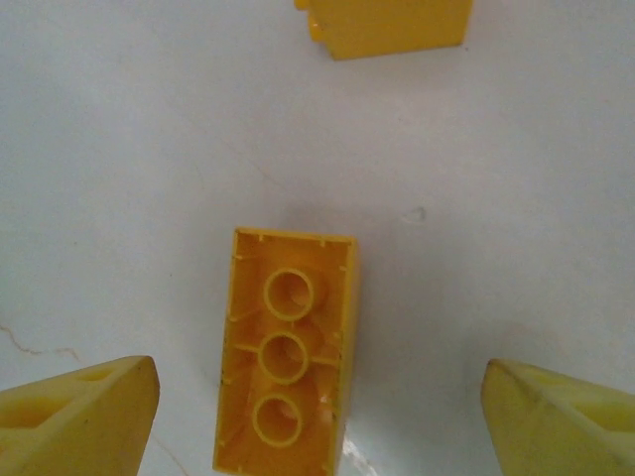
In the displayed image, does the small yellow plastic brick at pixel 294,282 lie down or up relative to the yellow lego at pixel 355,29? down
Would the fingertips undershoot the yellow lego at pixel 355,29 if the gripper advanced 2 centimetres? yes
